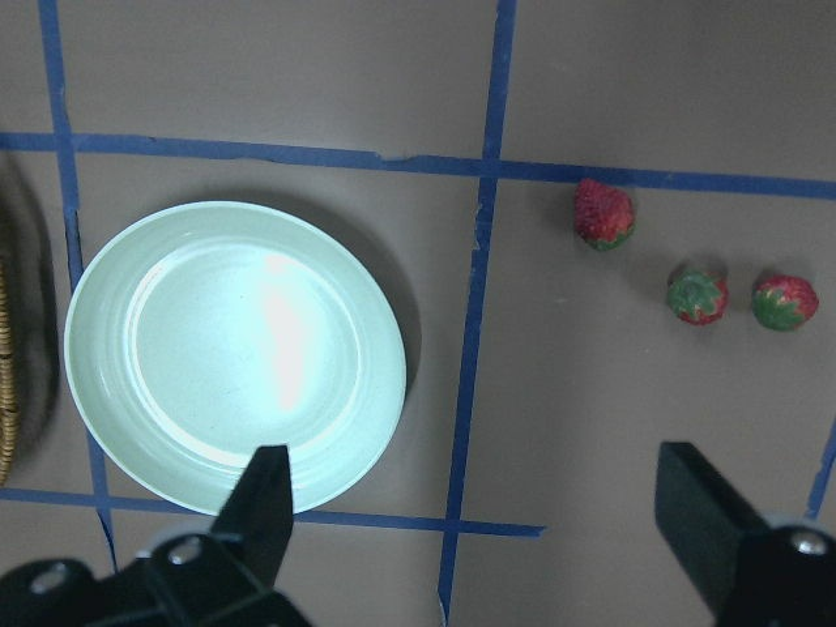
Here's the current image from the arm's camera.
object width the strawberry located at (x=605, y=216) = 30 millimeters.
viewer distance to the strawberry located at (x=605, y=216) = 320 millimeters.
